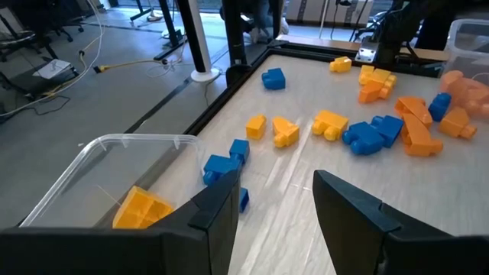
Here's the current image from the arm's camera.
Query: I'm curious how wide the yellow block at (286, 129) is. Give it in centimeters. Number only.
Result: 5.2
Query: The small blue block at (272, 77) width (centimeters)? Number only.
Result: 6.1
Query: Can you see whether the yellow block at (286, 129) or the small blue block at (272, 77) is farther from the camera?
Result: small blue block
